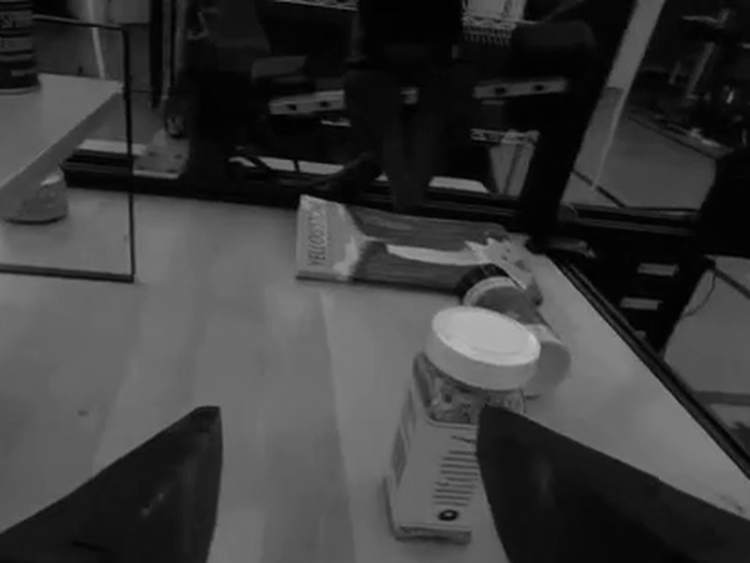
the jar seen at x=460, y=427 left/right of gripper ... right
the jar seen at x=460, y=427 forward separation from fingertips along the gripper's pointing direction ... 11.7 cm
